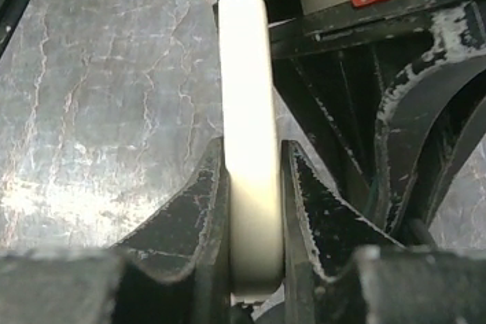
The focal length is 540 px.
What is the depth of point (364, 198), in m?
0.177
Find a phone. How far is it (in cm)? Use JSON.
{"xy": [247, 113], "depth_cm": 12.1}
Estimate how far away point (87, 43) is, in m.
0.425
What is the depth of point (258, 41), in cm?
12.9
